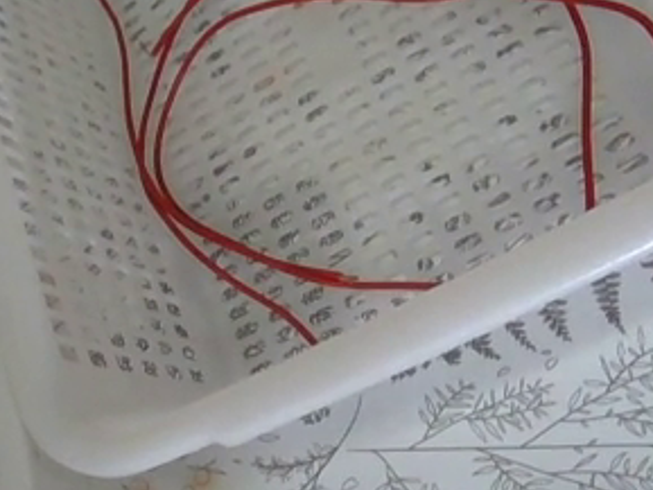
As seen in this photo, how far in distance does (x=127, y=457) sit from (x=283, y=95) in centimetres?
20.1

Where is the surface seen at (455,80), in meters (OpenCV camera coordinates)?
(0.051, -0.066, 0.378)

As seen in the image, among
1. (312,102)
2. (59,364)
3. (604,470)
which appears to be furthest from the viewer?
(312,102)

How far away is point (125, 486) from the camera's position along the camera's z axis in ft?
1.200

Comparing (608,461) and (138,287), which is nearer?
(608,461)

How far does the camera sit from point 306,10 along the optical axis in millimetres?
415

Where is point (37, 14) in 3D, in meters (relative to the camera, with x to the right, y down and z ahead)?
(-0.135, -0.107, 0.407)

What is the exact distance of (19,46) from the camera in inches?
14.88

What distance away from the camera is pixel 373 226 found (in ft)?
1.203

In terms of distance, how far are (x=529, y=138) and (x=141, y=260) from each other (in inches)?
6.34

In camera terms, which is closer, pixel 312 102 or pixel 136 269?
pixel 136 269

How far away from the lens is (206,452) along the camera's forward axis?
360 millimetres

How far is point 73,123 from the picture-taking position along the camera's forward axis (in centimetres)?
37.9

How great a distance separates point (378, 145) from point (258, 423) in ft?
0.544

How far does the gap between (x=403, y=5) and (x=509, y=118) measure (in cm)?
7.4

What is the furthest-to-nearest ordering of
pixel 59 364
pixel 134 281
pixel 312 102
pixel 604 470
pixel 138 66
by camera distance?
pixel 138 66 → pixel 312 102 → pixel 134 281 → pixel 604 470 → pixel 59 364

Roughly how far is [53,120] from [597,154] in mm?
215

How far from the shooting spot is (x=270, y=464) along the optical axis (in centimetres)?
35.0

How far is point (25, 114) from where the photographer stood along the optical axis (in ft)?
1.157

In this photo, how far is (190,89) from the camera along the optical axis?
0.422 meters

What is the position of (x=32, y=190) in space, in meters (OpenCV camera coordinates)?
(-0.111, -0.021, 0.326)

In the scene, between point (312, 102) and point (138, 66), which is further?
point (138, 66)

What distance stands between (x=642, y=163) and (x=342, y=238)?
114mm
